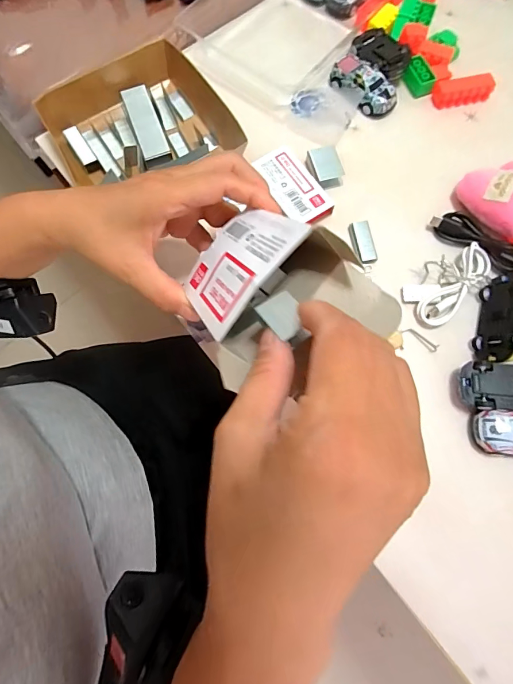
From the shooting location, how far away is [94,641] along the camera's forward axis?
241 millimetres

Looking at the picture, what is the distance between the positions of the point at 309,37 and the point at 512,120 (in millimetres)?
204

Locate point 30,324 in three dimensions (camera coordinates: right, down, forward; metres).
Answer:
(-0.166, -0.014, 0.287)

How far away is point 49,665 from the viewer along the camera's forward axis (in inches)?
7.94

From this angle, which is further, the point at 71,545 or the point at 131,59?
the point at 131,59

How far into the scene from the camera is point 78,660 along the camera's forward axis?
222mm

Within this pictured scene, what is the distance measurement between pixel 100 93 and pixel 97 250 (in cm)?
20.2

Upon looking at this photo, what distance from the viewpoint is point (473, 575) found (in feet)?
0.822

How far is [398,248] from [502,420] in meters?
0.140

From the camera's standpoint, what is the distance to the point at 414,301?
291 mm

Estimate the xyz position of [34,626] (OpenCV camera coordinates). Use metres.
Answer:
(-0.109, 0.138, 0.203)

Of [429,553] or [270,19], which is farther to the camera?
[270,19]

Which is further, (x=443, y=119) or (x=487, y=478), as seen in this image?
(x=443, y=119)

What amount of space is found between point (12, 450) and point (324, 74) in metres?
0.397

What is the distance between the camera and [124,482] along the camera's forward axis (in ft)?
1.116

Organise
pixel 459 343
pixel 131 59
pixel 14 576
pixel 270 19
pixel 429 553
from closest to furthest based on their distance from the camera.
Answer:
pixel 14 576 → pixel 429 553 → pixel 459 343 → pixel 131 59 → pixel 270 19

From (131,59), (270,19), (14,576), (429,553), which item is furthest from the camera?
(270,19)

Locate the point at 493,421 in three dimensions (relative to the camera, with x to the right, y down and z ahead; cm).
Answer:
(15.2, 5.0, 25.8)

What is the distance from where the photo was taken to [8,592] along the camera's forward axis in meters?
0.205

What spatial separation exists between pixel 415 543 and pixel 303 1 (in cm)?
48.1

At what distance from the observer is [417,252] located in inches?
11.96

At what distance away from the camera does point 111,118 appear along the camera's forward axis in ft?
1.113

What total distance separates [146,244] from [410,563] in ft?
0.812
